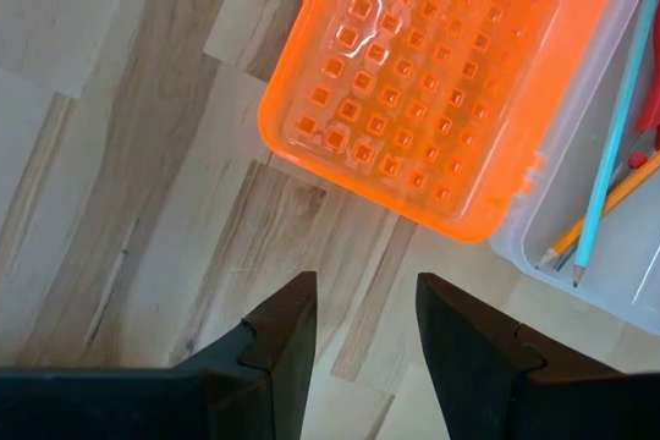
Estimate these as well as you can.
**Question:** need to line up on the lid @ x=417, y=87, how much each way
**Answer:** Right: 1.3 inches; up: 2.0 inches.

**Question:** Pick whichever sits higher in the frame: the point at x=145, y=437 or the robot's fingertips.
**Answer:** The robot's fingertips.

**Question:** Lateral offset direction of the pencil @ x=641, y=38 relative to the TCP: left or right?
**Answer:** Right.

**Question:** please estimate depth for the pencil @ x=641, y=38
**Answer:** About 8.8 inches.

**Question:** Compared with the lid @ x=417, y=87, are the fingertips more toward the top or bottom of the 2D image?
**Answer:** Bottom.

